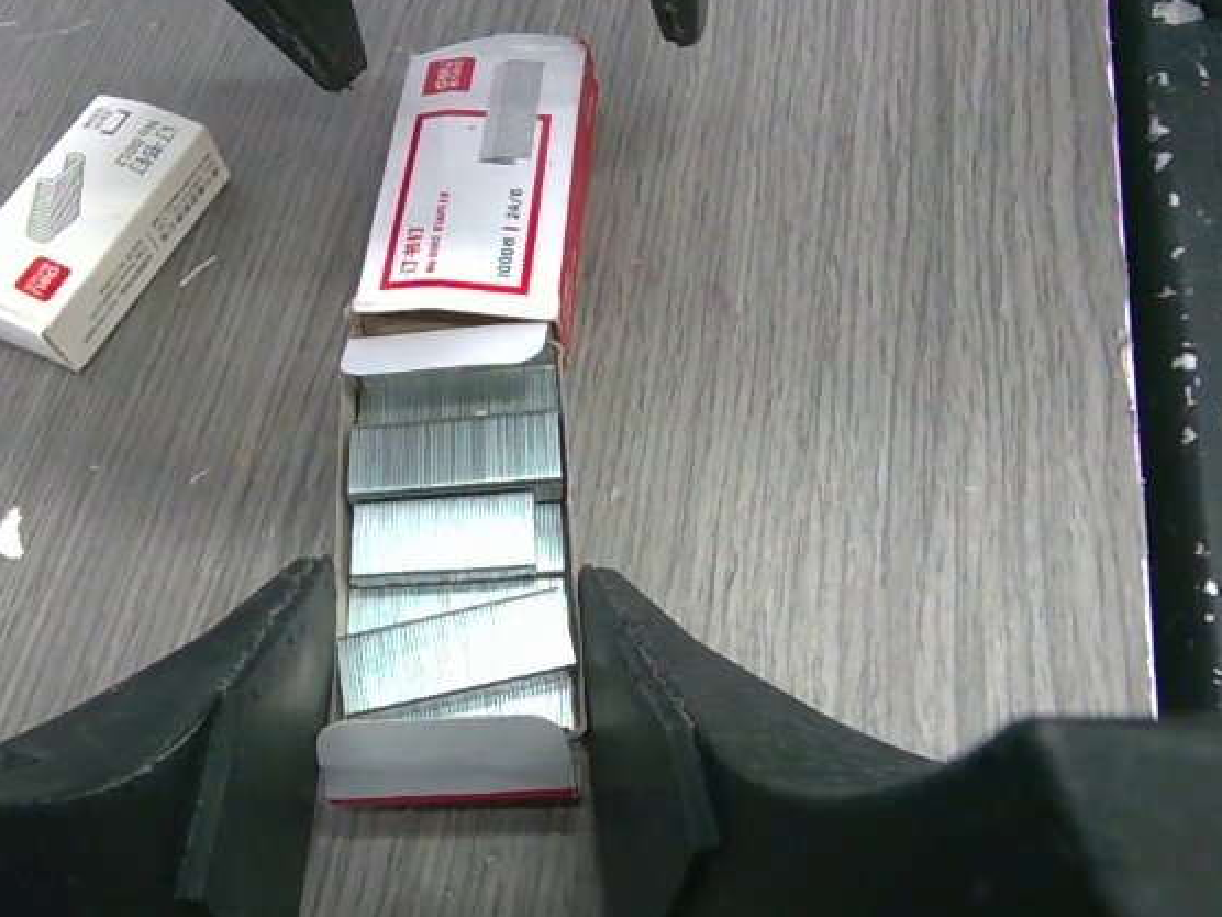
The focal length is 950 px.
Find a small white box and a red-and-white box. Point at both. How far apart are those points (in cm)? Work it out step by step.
Small white box: at (42, 284), depth: about 18.1 cm
Red-and-white box: at (462, 302), depth: about 16.3 cm
Gap across the image: about 8.1 cm
Depth gap = 18.1 - 16.3 = 1.8 cm
Total distance = sqrt(gap across the image^2 + depth gap^2) = sqrt(8.1^2 + 1.8^2) = 8.3 cm
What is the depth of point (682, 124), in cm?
19.7
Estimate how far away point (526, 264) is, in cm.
16.6
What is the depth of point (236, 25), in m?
0.233
